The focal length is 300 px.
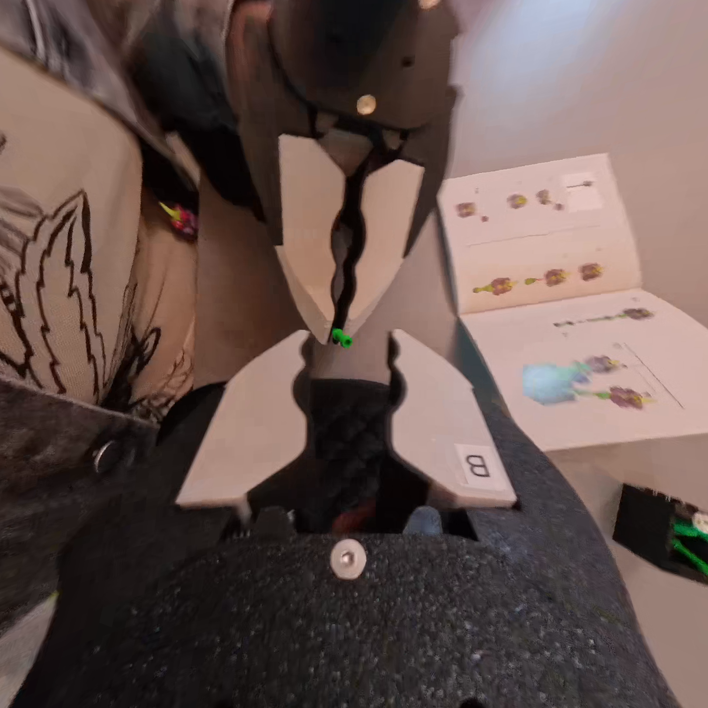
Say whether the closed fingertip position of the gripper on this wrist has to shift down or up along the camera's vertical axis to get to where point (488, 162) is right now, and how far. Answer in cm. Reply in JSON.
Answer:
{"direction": "up", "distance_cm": 13.1}

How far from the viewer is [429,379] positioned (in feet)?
0.319

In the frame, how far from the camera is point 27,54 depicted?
12.6cm

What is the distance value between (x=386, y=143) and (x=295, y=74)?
42 mm

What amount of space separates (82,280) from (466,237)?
0.220 meters

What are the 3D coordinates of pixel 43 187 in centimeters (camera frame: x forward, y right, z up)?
(12.8, -13.3, 7.2)

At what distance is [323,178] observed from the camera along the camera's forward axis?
4.89 inches

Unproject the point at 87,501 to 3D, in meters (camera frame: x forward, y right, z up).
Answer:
(0.150, -0.135, -0.075)

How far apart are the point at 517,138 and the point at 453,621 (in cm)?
28.2

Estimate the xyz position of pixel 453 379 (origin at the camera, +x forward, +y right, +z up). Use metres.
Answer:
(0.098, 0.033, -0.008)

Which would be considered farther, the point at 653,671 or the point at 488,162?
the point at 488,162

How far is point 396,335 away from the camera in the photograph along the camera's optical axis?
0.121m

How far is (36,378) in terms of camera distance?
0.123 metres

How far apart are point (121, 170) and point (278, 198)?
0.368 ft

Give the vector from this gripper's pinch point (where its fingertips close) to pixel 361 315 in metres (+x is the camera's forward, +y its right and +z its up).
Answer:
(0.011, 0.006, 0.012)

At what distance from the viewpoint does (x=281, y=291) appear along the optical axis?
21.8 cm

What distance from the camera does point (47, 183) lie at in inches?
5.08

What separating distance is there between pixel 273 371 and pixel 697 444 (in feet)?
0.856

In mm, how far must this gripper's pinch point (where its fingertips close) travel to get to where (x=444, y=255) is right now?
113

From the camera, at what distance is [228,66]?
0.146 m

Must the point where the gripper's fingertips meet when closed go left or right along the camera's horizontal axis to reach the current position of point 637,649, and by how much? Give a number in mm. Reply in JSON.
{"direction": "right", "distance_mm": 44}

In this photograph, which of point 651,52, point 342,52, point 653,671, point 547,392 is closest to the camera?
point 653,671

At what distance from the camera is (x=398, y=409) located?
85 millimetres

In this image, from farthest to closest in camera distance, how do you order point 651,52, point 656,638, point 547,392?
point 651,52, point 656,638, point 547,392

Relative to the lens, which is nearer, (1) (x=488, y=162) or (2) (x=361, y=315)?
(2) (x=361, y=315)

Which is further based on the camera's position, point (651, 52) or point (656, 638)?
point (651, 52)

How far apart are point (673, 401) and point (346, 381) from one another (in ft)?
0.539
